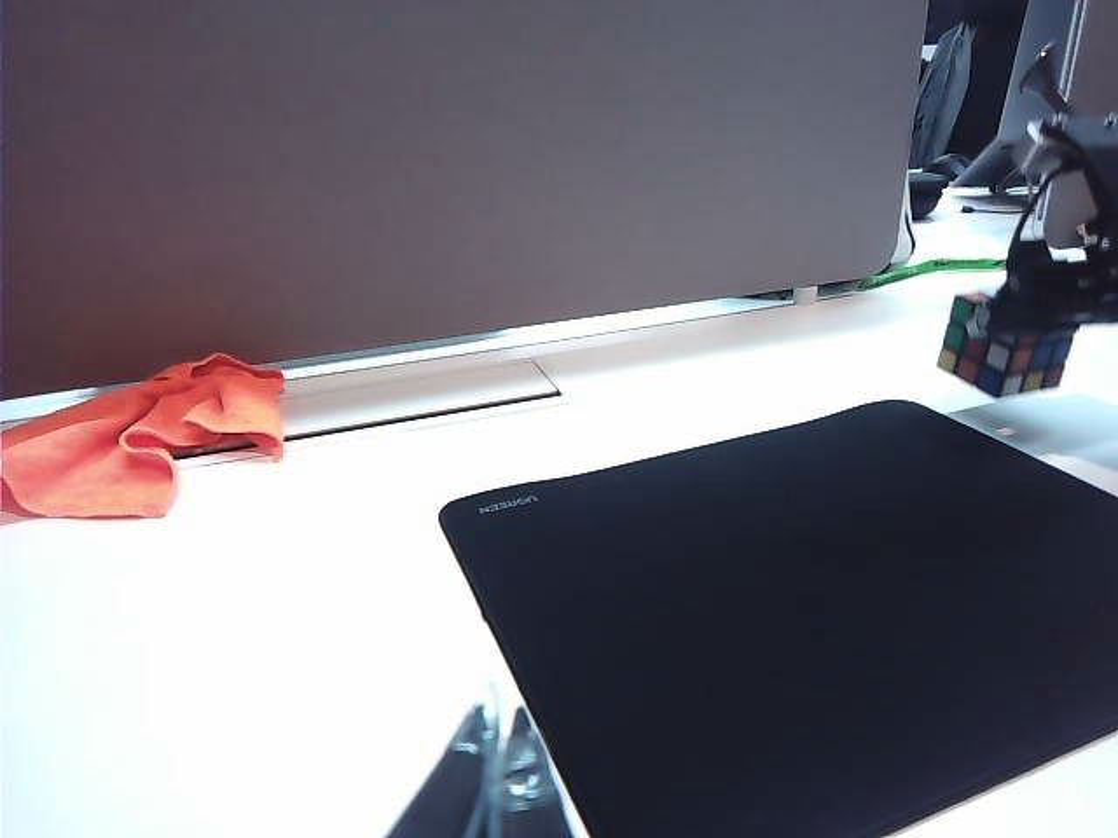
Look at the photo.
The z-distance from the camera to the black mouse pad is 36.7 cm.
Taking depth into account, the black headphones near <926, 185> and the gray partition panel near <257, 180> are 95.7 cm apart.
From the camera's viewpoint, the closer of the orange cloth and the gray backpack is the orange cloth.
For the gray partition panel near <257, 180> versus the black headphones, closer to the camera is the gray partition panel.
